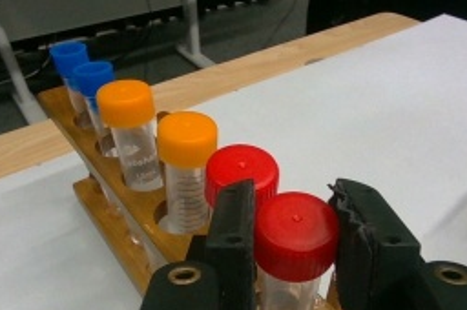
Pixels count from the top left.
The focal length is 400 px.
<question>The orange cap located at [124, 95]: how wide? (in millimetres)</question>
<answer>Approximately 20 mm.</answer>
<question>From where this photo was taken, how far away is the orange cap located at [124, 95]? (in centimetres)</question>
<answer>Roughly 15 cm.</answer>
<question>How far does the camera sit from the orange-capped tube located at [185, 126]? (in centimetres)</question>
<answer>That's 14 cm.</answer>
